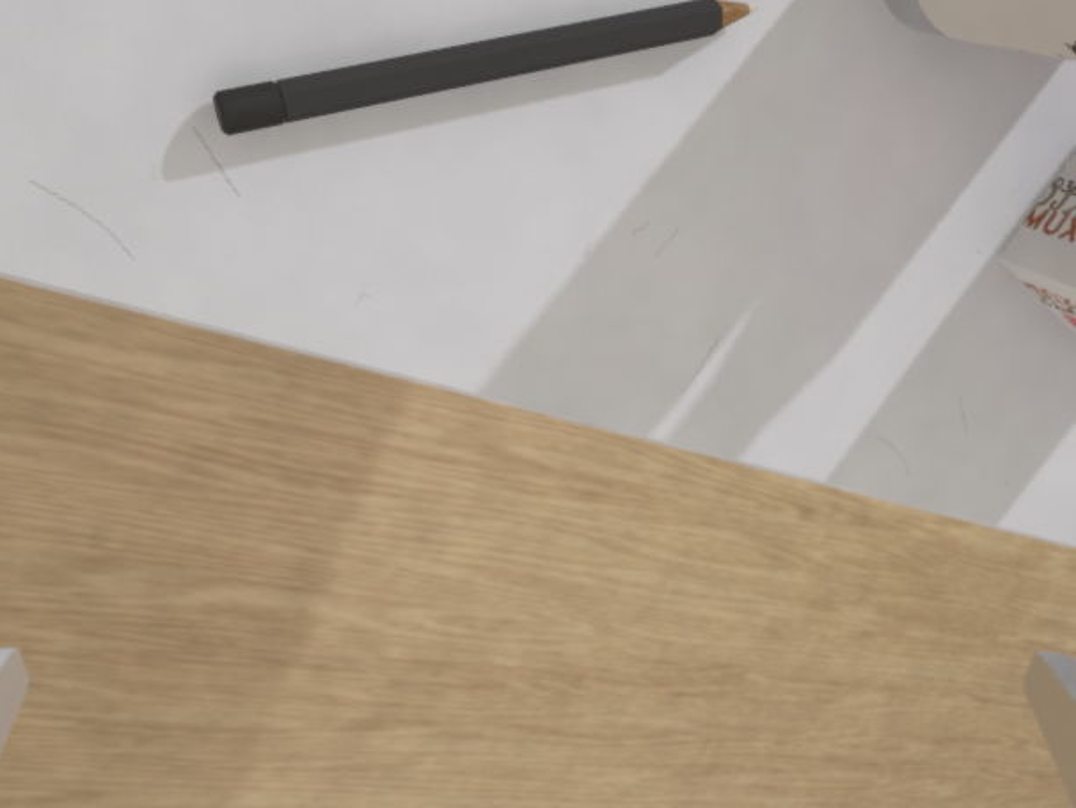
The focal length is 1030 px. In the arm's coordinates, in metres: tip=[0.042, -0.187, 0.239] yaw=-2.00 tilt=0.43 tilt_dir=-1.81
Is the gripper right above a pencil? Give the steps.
Pencil: at (469, 64)
Where the gripper would land: (193, 158)
Error right in the picture ≈ 0.068 m
Error up in the picture ≈ 0.018 m
Picture right, in the arm's axes = (cos(yaw), sin(yaw)) = (cos(-2.00), sin(-2.00)) = (-0.416, -0.909)
Picture up, in the arm's axes = (-sin(yaw), cos(yaw)) = (0.909, -0.416)
Move = error right × picture right + error up × picture up = 0.068 × (-0.416, -0.909) + 0.018 × (0.909, -0.416) = (-0.012, -0.069) m
Goal = tip + move = (0.042, -0.187) + (-0.012, -0.069) = (0.030, -0.256) m
Length of the move = √((-0.012)² + (-0.069)²) = 0.070 m
Lined up (within 0.02 m)? 0.070 ≥ 0.02, so no
